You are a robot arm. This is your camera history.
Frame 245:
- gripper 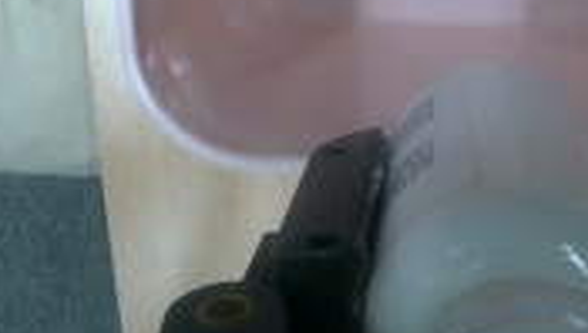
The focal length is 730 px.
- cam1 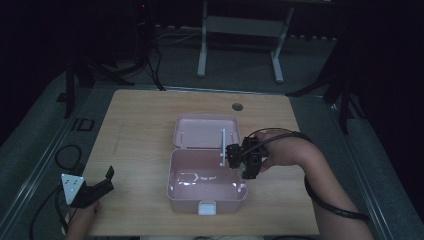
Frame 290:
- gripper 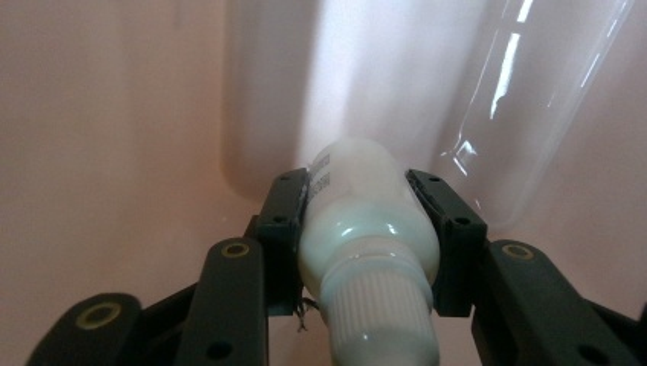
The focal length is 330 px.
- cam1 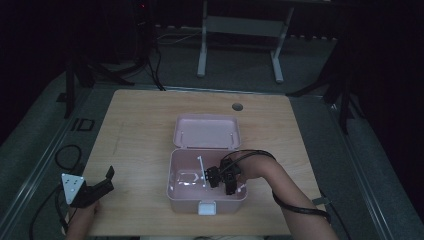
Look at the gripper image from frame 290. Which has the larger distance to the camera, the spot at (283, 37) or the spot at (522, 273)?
The spot at (283, 37)
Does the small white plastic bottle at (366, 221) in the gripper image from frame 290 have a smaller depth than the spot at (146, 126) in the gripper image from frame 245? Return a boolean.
True
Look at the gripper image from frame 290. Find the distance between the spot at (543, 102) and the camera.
5.1in
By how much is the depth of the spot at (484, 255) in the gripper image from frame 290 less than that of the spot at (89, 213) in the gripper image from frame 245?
35.8in
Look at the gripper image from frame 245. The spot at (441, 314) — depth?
2.8in
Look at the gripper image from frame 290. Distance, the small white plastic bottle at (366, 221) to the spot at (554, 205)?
4.7in
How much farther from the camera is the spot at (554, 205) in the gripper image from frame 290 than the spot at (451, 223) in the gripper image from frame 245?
2.9in
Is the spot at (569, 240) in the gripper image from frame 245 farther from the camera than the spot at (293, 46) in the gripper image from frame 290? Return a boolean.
False
